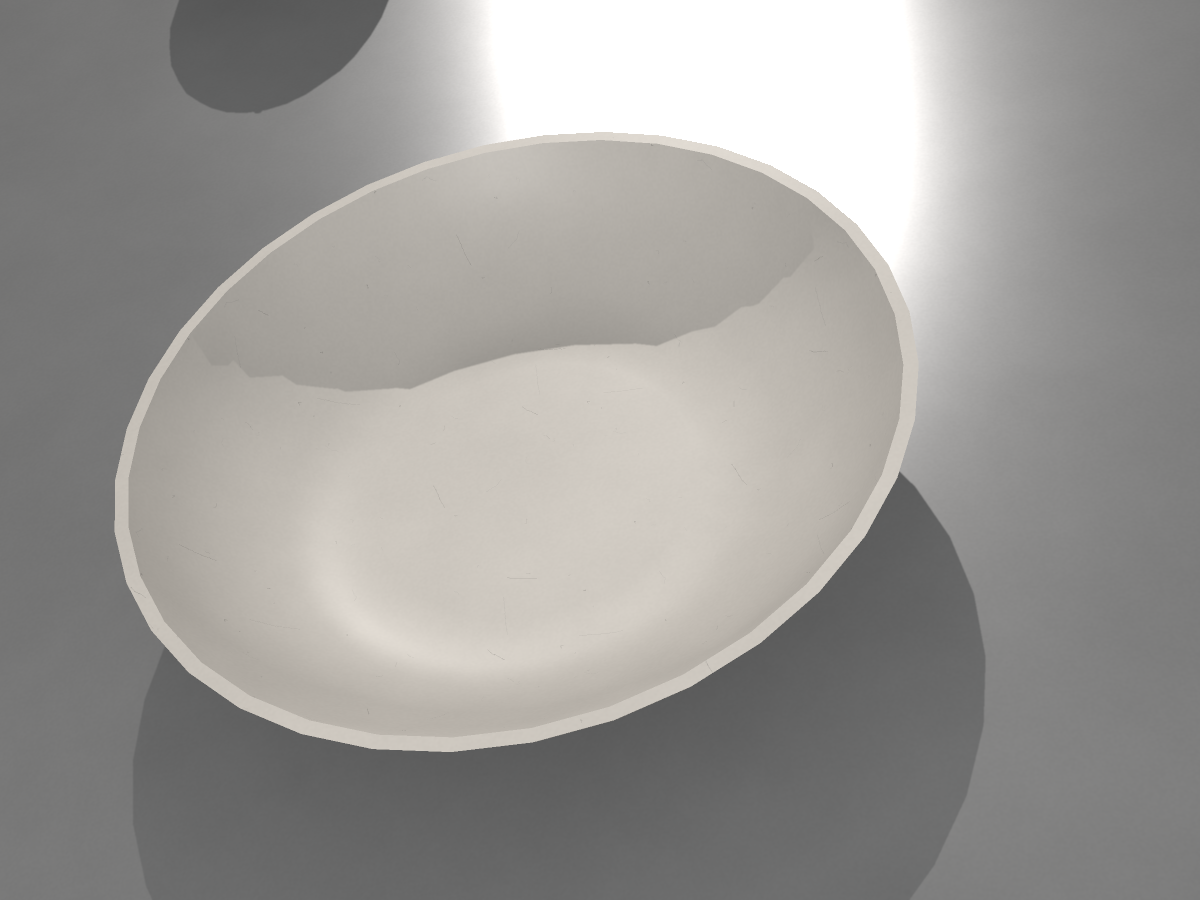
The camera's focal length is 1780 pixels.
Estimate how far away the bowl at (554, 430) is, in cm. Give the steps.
Physical span ≈ 16.6 cm
Edges: (119, 549), (912, 333)
Apparent span = √((912 - 119)² + (549 - 333)²) = 822 px
Depth = focal length × physical span / apparent span = 1780 × 16.6 / 822 = 35.9 cm
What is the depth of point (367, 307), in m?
0.42
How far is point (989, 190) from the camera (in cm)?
42.6
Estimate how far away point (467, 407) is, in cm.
40.8
